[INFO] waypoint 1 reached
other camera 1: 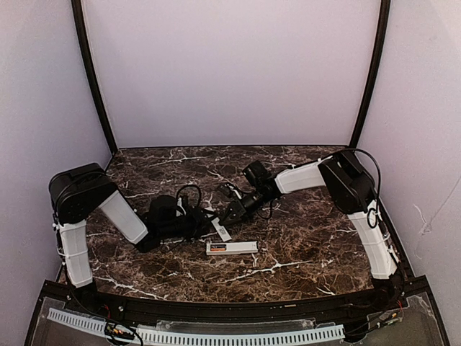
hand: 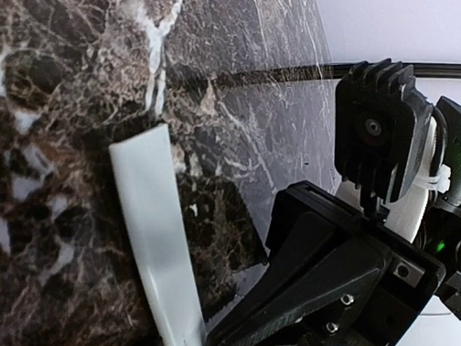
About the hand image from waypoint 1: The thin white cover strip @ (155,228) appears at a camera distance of eighty-eight millimetres.
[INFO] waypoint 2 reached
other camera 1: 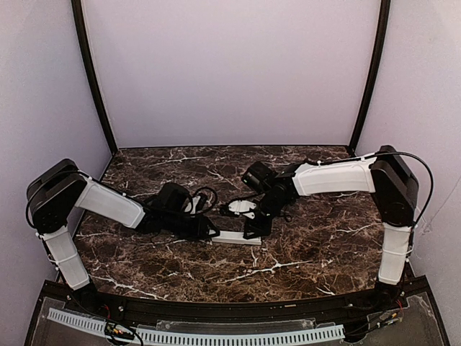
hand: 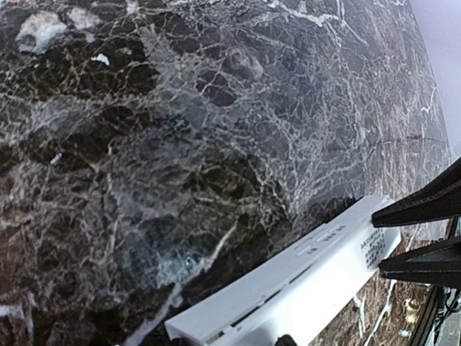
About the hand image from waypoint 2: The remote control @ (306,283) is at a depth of one hundred seven millimetres.
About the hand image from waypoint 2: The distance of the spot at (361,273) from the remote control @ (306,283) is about forty-six millimetres.
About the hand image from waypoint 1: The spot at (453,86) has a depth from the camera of six hundred sixty-seven millimetres.
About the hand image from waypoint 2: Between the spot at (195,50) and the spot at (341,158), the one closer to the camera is the spot at (195,50).
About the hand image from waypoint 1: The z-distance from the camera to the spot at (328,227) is one hundred forty-two millimetres.
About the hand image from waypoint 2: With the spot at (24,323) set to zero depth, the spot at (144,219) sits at thirty millimetres.
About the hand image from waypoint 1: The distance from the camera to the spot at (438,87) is six hundred eighty-four millimetres.
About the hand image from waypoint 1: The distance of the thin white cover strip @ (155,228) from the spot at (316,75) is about three hundred ninety-three millimetres.
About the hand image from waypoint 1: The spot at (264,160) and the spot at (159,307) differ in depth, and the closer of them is the spot at (159,307).
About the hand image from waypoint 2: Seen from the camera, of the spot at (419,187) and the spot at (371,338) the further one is the spot at (419,187).
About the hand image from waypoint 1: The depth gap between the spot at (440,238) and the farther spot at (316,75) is two hundred twenty-seven millimetres.
